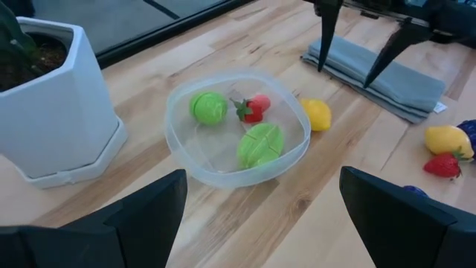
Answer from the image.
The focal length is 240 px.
Q: For a two-finger grasp, how wide is the green ball at (209, 104)?
A. 5.1 centimeters B. 10.7 centimeters
A: A
Q: Between the small yellow fruit at (316, 108) and the white pot, which is further from where the shot was taken?
A. the white pot B. the small yellow fruit
A: B
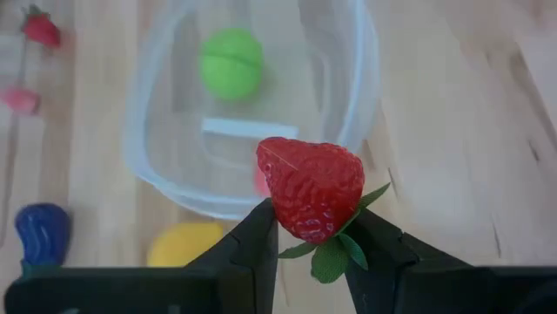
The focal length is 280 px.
Q: For a two-finger grasp, how wide is the red strawberry at (314, 171)?
A. 1.6 centimeters B. 9.7 centimeters C. 5.3 centimeters D. 2.9 centimeters
A: D
Q: Between the green ball and the red strawberry at (314, 171), which is further from where the shot was taken?
A. the red strawberry B. the green ball
A: B
